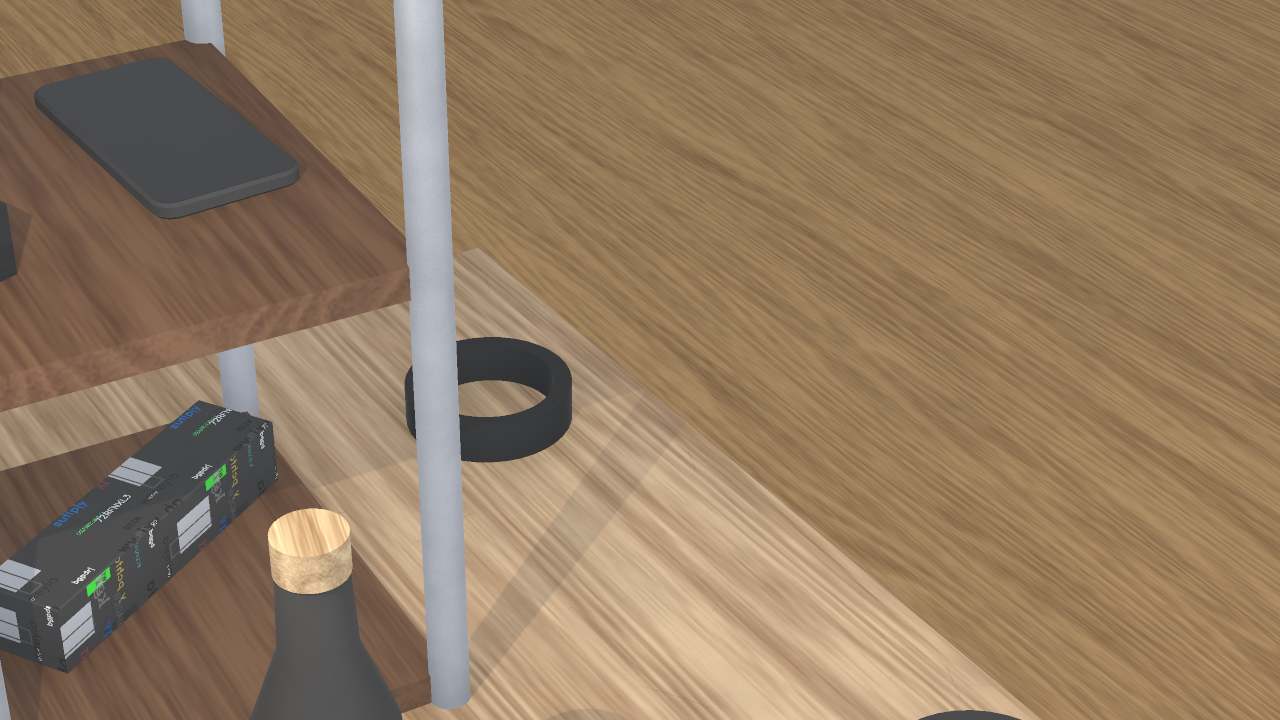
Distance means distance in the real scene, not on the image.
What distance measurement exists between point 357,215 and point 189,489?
22.0cm

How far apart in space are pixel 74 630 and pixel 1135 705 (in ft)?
4.171

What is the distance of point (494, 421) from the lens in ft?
4.196

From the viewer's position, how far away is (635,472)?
128.0 cm

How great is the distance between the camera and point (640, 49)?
335.0 centimetres

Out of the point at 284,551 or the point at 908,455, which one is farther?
the point at 908,455

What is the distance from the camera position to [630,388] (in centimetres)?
135.3

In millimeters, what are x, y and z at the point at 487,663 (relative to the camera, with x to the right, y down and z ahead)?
(-76, 151, 1138)

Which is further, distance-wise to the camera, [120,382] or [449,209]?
[120,382]

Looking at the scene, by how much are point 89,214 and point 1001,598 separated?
140.6cm

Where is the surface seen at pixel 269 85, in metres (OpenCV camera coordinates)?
(-0.524, -0.388, 3.236)

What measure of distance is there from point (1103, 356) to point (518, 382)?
4.657 ft

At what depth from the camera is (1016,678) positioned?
2152 millimetres

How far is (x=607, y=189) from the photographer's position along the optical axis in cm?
297.8

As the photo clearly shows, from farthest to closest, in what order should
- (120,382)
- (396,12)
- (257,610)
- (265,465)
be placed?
(120,382), (265,465), (257,610), (396,12)

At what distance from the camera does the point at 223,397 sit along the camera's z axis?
1299 mm

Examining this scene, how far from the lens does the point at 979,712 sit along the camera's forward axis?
1.104m
